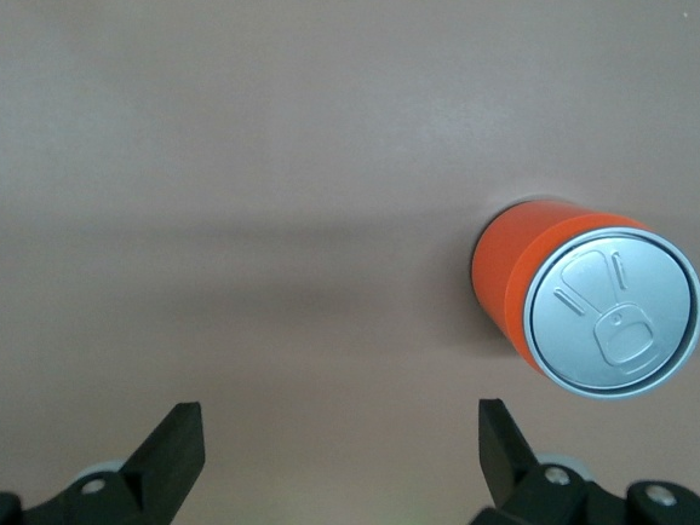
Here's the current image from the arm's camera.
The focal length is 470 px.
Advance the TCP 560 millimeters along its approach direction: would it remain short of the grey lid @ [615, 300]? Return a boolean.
False
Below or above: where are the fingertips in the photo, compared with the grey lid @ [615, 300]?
Below.
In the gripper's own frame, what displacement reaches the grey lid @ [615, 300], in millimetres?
238 millimeters right; 30 millimeters down; 262 millimeters forward.
